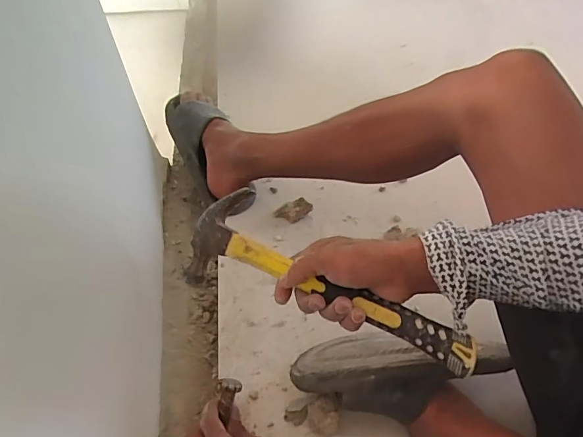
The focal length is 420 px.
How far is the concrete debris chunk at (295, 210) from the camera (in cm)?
70.7
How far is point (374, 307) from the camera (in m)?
0.430
